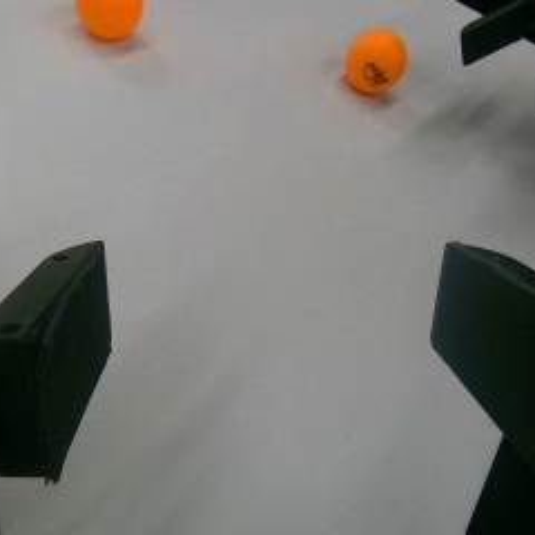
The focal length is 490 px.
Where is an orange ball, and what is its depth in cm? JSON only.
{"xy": [375, 65], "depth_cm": 31.0}
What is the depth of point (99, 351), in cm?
9.4
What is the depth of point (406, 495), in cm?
18.0
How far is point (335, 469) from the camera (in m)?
0.18
